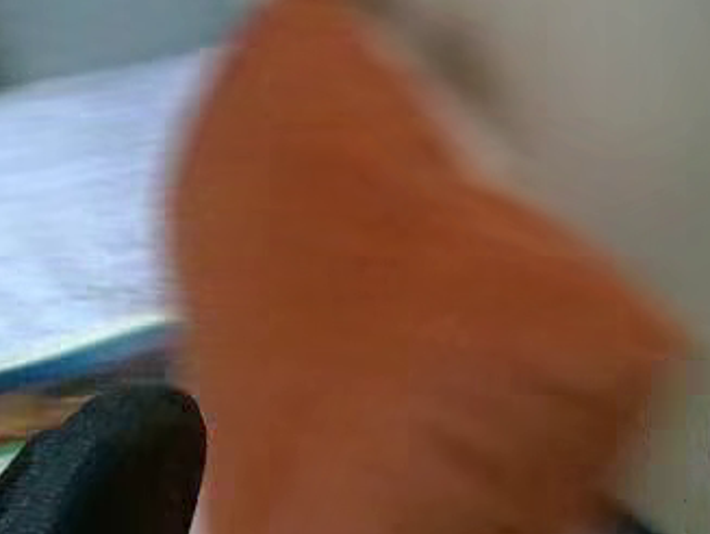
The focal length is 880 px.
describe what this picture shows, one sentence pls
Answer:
A blurry orange-brown object fills the middle of the view, with a white, paper-like thing with a blue edge on the left, a black gripper finger at the bottom left and a plain greyish-beige background on the right.
From this vantage point, how far off is the point at column 446, row 168? (in millimeters)
Answer:
about 348 mm
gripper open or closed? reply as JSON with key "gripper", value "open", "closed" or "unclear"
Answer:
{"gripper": "unclear"}
Is the point at column 433, row 424 out past 100 mm from the camera?
Answer:
yes
How far away does the spot at column 385, row 426 sit from the point where this was shot? (in millimeters)
Answer:
about 291 mm
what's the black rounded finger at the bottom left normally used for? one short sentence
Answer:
It's normally used for gripping and holding objects.
